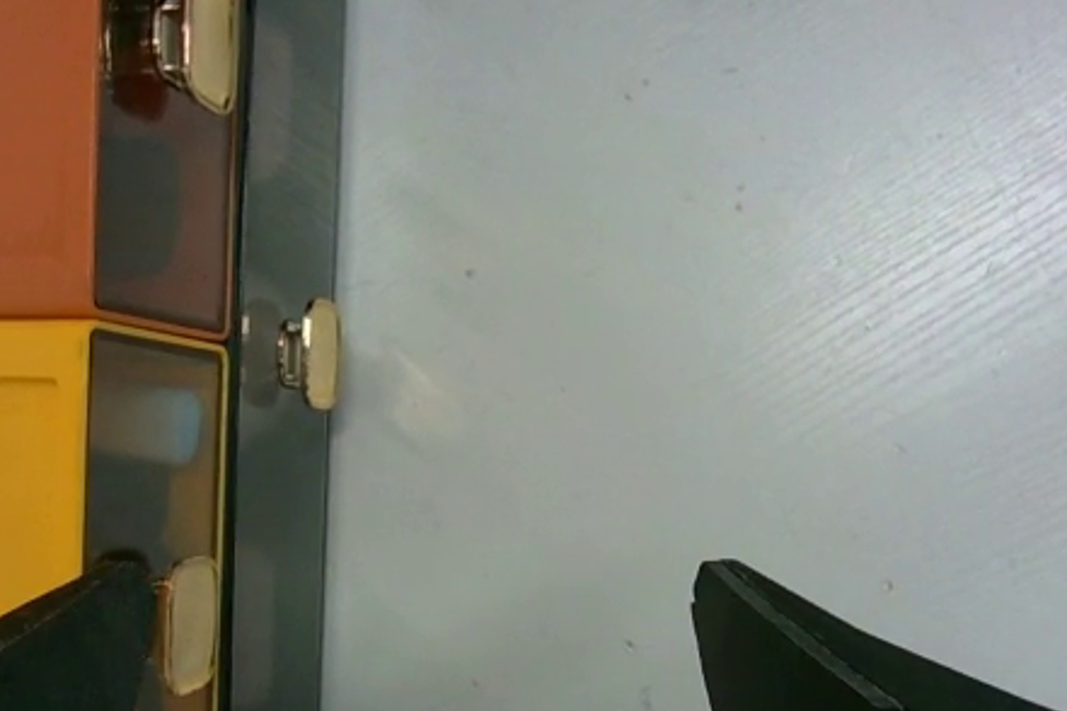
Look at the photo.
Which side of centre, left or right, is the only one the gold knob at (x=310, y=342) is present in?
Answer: left
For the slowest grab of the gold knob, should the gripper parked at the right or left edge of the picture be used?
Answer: right
